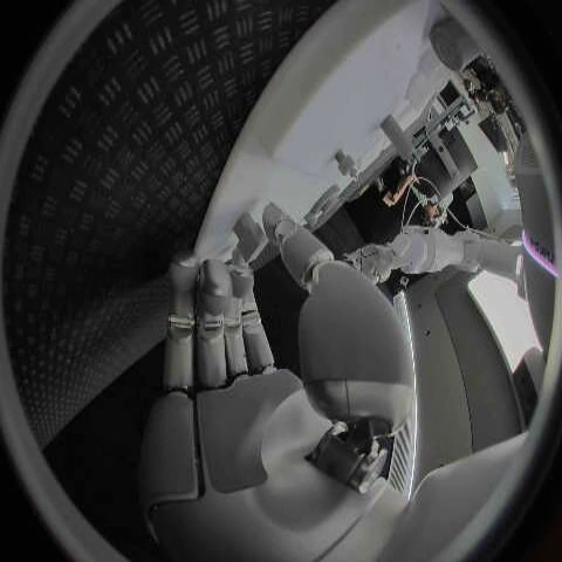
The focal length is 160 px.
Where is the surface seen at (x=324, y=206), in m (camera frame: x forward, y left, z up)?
(0.261, -0.087, 0.105)

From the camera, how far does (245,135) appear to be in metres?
0.06

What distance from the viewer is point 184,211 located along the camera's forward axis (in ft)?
0.23

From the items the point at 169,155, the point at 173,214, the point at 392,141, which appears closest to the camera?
the point at 169,155

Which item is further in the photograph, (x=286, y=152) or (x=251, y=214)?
(x=251, y=214)

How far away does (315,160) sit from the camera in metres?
0.09

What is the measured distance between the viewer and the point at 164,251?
8.0cm

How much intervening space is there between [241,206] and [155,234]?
5.9 cm

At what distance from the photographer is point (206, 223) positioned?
90mm

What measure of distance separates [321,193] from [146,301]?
0.25 meters

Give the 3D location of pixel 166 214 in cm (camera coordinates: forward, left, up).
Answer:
(6.3, 5.2, 2.5)

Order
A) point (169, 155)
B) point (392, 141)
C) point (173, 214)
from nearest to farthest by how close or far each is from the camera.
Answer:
point (169, 155), point (173, 214), point (392, 141)

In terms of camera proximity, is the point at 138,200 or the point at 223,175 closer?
the point at 138,200

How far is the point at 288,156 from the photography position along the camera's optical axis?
0.07 metres

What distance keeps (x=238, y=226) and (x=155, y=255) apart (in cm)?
6.4

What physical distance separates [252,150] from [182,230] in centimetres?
5.2

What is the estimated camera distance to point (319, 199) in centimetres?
25.1

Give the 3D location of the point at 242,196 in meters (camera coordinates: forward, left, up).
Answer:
(0.094, 0.021, 0.043)

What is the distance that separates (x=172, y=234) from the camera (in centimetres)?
7.6

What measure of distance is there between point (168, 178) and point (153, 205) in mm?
12

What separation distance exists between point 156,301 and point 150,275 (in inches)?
1.51

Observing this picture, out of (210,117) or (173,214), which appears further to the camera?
(173,214)

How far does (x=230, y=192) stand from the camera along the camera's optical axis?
0.270ft
